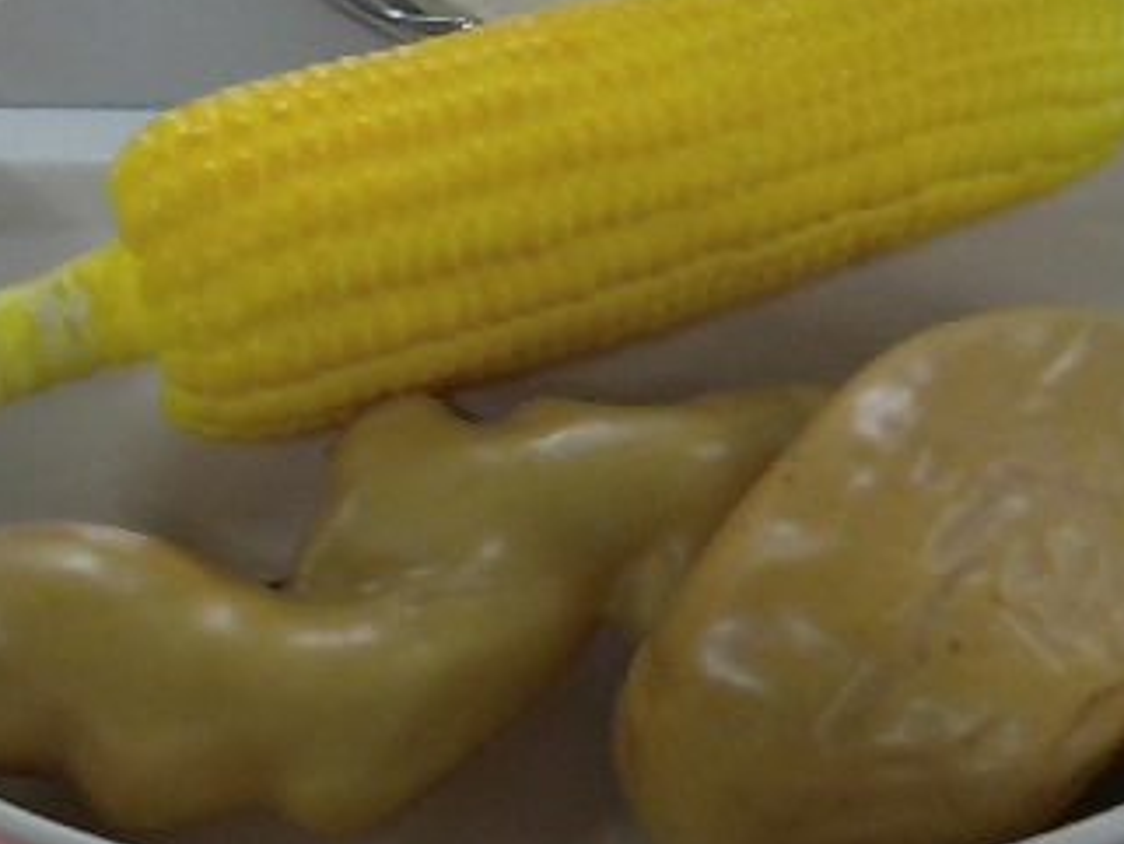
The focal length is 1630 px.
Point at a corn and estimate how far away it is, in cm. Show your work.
Pixel: (533, 190)
Edges: (557, 9), (646, 333)
Span in pixels = √((646 - 557)² + (333 - 9)²) = 336 px
True span ≈ 4.3 cm
Distance = focal length × true span / span in pixels = 1630 × 4.3 / 336 = 20.9 cm
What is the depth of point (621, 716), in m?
0.192
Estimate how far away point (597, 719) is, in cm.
20.8
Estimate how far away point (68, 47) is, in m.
0.726
